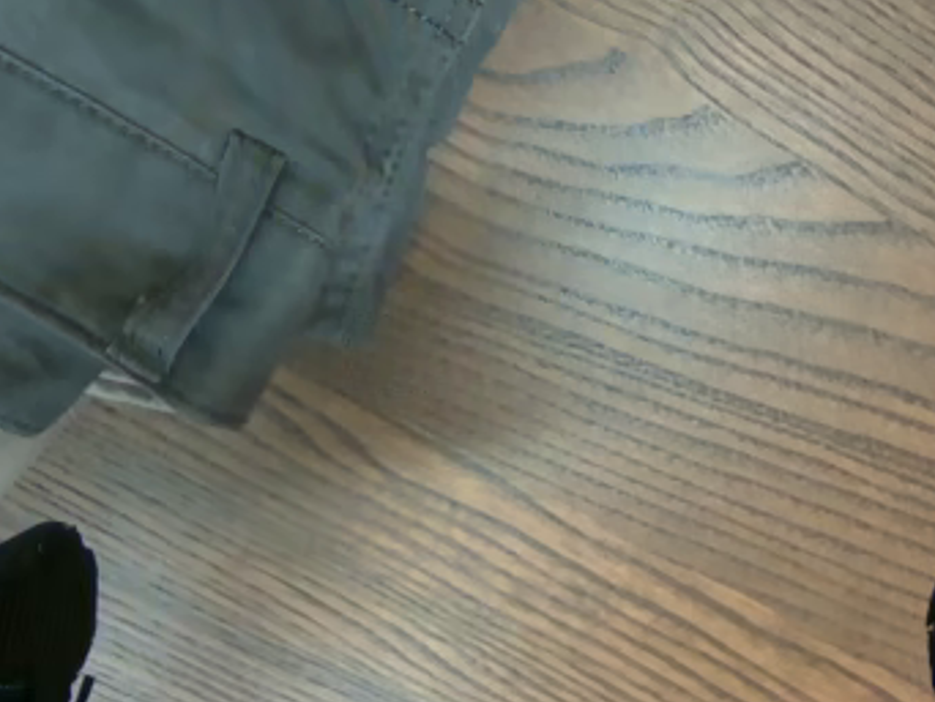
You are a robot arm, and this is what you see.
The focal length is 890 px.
what correction lines the end effector up with the grey trousers @ [75, 12]? horizontal and vertical
In inches, please.
3.0 inches left, 1.7 inches up.
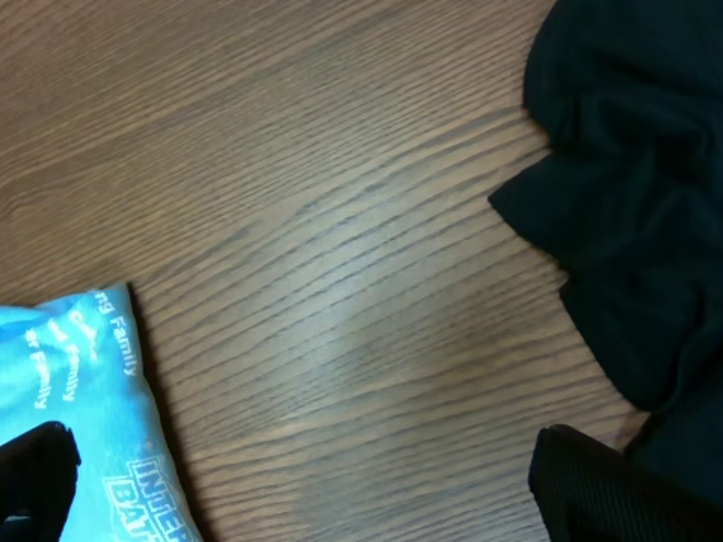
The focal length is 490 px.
what correction lines the end effector up with the black garment @ [651, 203]? horizontal and vertical
In inches, please.
6.8 inches right, 0.0 inches up.
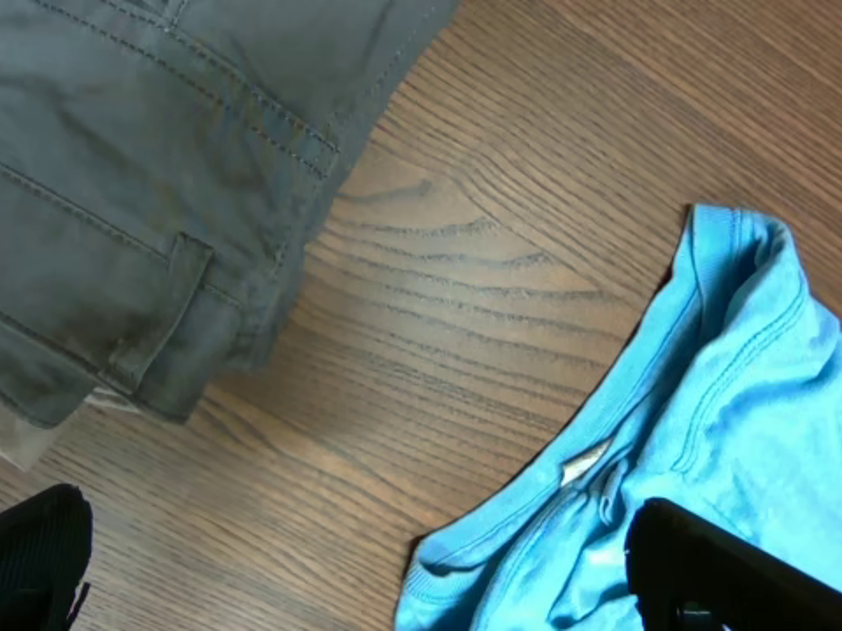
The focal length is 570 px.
what correction lines the end effector up with the grey trousers @ [78, 156]? horizontal and vertical
In inches, please.
3.0 inches left, 1.7 inches up.
